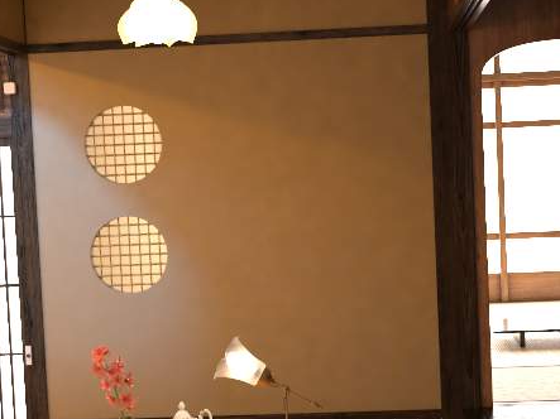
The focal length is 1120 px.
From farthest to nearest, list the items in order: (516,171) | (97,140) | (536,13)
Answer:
1. (516,171)
2. (97,140)
3. (536,13)

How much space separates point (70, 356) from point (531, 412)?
2.49m

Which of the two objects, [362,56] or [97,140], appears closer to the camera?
[362,56]

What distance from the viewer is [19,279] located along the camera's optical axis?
6.16 metres

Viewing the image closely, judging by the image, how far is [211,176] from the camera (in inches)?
237

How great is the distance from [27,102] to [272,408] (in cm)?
212

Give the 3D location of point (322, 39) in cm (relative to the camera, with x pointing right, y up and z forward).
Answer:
(23, 90, 594)

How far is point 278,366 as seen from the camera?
604 centimetres

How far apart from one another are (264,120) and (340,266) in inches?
34.7

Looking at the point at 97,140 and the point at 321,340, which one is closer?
the point at 321,340

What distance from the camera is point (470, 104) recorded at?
19.3 ft

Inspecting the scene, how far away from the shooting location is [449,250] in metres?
5.92

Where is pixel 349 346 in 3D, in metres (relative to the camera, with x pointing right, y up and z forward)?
(0.37, -0.74, 6.00)

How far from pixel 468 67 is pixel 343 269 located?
126 cm

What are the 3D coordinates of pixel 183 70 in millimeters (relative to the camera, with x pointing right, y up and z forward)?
(-512, 745, 6010)

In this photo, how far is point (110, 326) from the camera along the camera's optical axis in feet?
20.0

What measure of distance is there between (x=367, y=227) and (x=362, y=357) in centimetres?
70

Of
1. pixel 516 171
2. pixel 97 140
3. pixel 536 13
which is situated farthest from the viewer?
pixel 516 171

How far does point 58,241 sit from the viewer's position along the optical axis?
612 centimetres

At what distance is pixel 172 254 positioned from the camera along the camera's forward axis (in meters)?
6.06

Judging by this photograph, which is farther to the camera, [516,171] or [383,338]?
[516,171]

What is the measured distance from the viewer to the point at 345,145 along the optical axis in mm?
5953

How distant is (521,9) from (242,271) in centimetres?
202
